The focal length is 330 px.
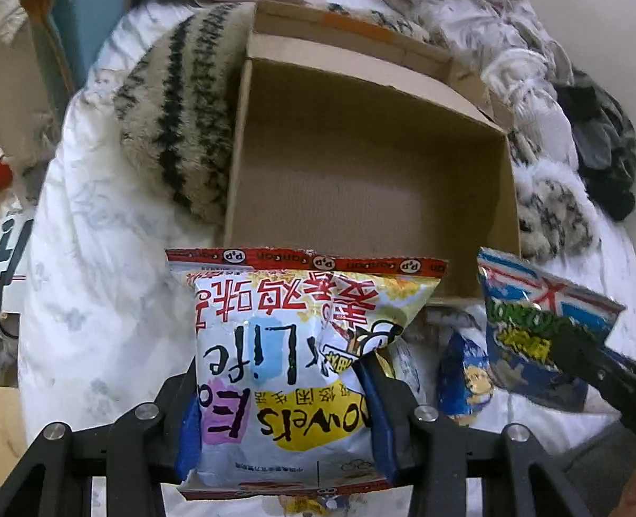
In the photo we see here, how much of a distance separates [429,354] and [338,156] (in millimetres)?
232

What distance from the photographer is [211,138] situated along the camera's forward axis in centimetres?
27.2

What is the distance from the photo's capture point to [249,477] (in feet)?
0.248

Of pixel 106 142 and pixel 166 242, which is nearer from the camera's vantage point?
pixel 166 242

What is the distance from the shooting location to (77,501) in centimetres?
4.3

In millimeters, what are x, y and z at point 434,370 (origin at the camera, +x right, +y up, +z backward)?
(123, -113, -308)

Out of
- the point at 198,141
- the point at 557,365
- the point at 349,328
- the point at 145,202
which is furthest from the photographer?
the point at 145,202

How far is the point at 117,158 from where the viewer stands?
31.5 centimetres

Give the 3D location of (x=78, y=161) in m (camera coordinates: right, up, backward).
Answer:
(-0.289, 0.123, -0.305)

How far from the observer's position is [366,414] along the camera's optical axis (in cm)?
8.6

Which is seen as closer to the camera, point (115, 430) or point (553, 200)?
point (115, 430)

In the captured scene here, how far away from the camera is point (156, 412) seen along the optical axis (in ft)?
0.229

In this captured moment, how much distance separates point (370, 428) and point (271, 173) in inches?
10.98

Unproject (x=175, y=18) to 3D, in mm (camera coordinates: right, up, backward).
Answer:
(-310, 563, -544)

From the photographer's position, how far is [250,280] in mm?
98

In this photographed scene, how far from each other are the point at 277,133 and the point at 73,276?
255mm

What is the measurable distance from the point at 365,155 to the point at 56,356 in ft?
1.241

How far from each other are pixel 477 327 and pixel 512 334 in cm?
19.7

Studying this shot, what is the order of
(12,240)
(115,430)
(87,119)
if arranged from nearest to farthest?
(115,430)
(87,119)
(12,240)

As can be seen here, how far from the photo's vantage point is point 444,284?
1.168 ft

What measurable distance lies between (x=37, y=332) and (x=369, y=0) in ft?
4.900

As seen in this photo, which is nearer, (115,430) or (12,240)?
(115,430)

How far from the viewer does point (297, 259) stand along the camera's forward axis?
108 mm
